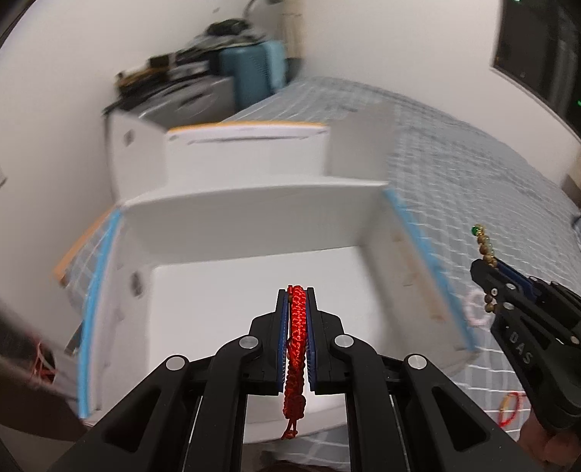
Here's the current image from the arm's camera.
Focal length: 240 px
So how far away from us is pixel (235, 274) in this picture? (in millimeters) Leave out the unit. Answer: 321
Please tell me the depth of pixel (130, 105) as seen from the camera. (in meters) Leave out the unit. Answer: 0.510
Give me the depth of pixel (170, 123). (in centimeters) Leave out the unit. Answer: 57.5
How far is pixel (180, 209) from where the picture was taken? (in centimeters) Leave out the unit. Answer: 25.4
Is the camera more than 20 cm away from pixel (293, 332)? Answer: No
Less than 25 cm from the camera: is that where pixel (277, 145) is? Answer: No
